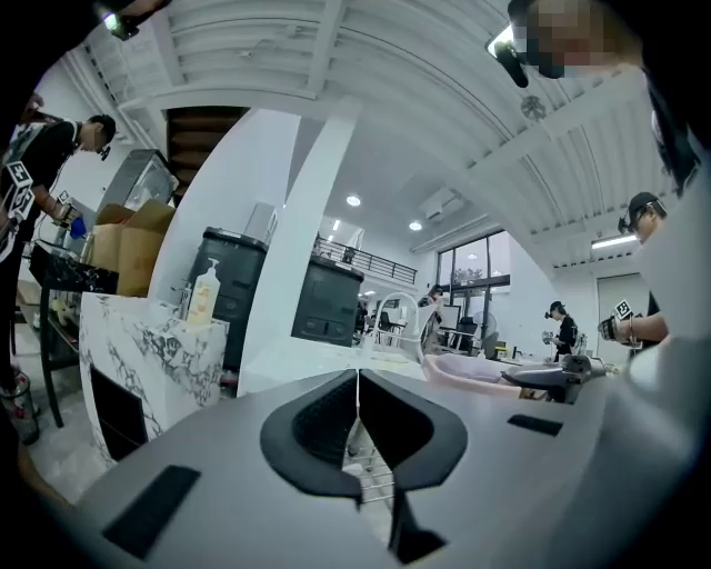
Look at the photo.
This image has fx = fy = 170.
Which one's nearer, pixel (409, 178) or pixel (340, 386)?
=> pixel (340, 386)
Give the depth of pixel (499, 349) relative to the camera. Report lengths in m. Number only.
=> 3.56
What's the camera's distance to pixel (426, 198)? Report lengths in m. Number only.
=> 4.96
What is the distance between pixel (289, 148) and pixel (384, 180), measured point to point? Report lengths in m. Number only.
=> 3.20
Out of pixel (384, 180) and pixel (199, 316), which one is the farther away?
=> pixel (384, 180)
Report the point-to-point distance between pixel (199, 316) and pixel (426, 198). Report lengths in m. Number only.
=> 6.13
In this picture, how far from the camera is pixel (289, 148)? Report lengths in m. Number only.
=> 2.23
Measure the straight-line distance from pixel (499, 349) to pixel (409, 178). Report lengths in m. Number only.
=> 5.46
